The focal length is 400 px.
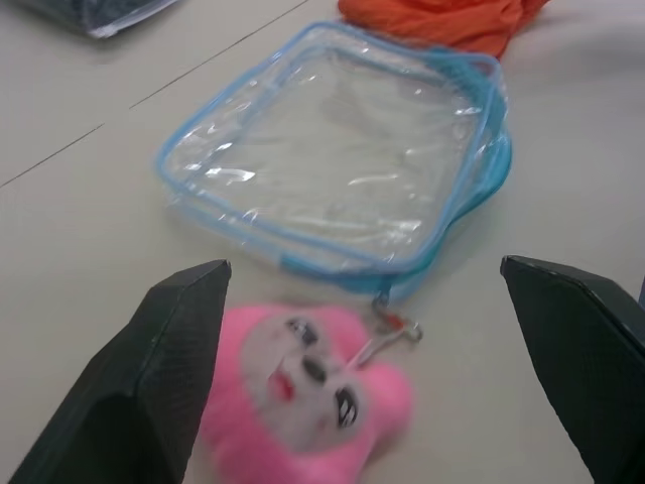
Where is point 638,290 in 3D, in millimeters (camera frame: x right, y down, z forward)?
(187, 28, 232)

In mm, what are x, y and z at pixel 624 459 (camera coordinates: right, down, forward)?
(47, 34, 62)

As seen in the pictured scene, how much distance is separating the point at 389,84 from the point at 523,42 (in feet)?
0.562

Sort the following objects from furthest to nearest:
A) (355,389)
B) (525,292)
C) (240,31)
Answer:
(240,31) > (355,389) > (525,292)

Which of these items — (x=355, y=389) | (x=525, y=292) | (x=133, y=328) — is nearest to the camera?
(x=133, y=328)

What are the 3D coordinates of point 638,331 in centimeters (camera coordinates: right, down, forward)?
(5.0, 1.4, 6.2)

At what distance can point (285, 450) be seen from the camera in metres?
0.138

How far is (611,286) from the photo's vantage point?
0.234ft

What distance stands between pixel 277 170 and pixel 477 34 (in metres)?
0.260

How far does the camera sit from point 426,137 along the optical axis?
0.302 m

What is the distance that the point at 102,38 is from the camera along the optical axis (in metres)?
0.404

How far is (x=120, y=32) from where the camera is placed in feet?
1.347

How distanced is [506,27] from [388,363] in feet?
1.182

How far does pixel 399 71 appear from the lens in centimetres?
35.7

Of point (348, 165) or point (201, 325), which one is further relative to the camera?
point (348, 165)

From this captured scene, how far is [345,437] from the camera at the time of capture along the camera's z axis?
0.147 m

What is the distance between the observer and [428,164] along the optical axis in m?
0.285

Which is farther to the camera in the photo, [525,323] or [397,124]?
[397,124]

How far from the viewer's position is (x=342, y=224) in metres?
0.257

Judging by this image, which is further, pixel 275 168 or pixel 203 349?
pixel 275 168

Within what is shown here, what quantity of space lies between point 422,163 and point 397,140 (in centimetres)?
2.9

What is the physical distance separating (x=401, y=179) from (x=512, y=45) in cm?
23.9
